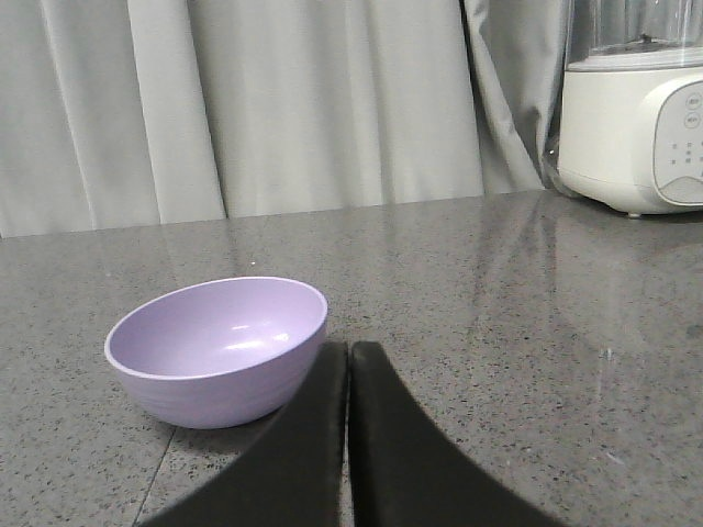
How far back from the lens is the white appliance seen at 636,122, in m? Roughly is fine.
0.58 meters, roughly.

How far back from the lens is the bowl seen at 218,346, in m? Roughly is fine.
0.39 meters, roughly.

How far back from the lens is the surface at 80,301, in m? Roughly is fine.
0.55 meters, roughly.

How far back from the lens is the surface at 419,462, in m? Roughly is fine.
0.07 meters, roughly.

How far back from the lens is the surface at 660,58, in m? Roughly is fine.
0.58 meters, roughly.

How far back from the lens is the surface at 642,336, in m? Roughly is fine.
0.39 meters, roughly.

